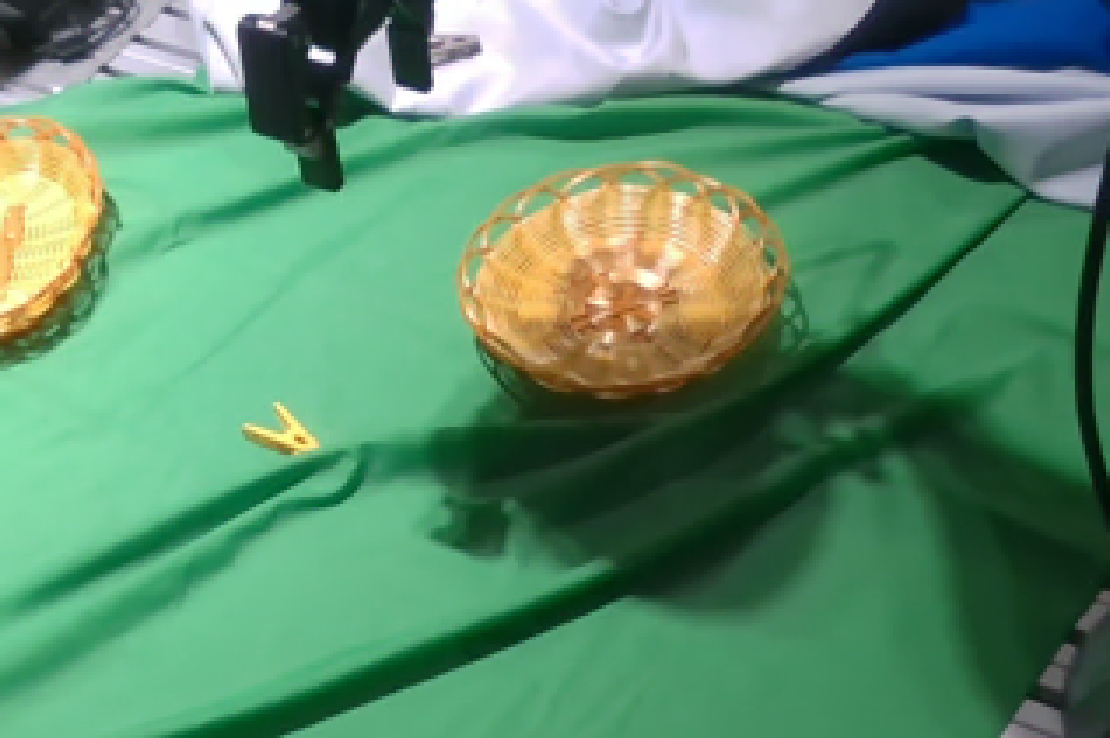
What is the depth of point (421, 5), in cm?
81.9
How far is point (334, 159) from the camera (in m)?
0.792
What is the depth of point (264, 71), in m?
0.737
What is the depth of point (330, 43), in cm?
76.3
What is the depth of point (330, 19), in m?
0.750
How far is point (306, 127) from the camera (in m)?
0.757
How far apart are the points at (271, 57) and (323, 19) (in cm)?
3.4
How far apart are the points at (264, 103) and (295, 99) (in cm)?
2.1
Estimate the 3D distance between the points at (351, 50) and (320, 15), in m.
0.027
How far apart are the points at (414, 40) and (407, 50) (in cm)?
0.9
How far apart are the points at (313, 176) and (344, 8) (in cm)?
8.4
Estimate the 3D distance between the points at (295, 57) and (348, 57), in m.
0.038
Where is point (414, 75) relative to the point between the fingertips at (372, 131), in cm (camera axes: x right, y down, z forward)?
2.0, -3.4, 1.8
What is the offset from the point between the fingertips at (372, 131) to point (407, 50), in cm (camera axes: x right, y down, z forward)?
1.7, -4.4, 0.8
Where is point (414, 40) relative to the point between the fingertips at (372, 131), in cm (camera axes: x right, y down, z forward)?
2.2, -4.8, 0.1
